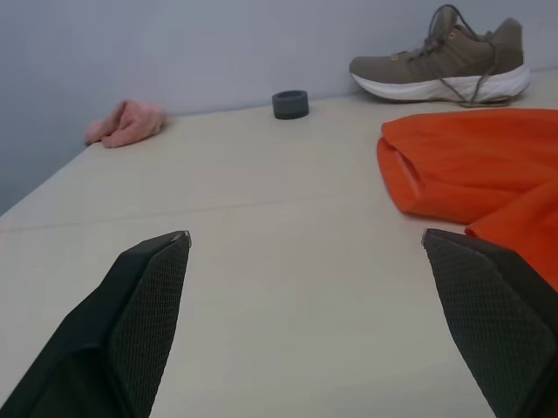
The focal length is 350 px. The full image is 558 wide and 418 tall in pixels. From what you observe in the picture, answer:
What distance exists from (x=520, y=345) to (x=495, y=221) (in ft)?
0.63

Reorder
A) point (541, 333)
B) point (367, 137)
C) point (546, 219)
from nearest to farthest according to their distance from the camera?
1. point (541, 333)
2. point (546, 219)
3. point (367, 137)

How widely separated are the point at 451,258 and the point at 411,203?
0.698 ft

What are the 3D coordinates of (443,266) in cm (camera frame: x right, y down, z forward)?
(4.5, 1.5, 9.4)

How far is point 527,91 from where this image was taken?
1.704ft

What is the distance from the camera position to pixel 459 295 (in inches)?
3.36

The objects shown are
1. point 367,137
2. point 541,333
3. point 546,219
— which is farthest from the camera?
point 367,137

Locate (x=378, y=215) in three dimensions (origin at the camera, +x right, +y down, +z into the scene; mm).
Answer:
(88, 5, 303)

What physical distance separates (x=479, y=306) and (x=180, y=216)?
310 millimetres

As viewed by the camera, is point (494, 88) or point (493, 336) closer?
point (493, 336)

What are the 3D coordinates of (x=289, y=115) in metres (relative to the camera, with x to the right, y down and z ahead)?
(0.018, -0.160, 0.578)

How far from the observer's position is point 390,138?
385 millimetres

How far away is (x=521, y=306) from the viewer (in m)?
0.06

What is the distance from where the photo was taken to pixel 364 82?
575 mm

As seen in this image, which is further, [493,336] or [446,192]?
[446,192]

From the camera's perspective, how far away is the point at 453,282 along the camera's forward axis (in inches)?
3.46

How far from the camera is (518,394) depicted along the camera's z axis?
0.06m

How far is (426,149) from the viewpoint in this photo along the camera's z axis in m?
0.35

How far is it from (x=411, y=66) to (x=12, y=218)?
1.922 feet

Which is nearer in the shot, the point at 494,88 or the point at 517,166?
the point at 517,166

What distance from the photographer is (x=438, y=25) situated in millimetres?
503

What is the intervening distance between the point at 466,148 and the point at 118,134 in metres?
0.53

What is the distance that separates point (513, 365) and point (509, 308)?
0.42 inches
